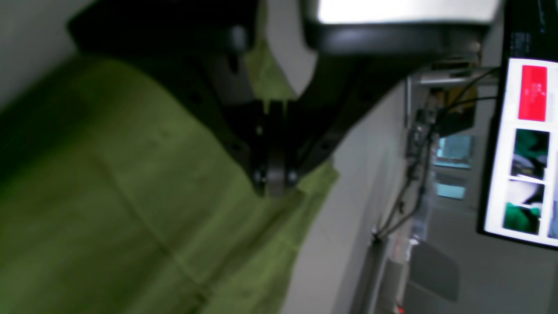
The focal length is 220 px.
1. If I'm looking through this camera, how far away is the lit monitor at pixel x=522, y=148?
Approx. 533 mm
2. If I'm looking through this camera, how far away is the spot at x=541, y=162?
Approx. 512 mm
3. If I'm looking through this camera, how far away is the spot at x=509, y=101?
Approx. 546 mm
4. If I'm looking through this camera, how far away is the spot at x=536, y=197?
Approx. 516 mm
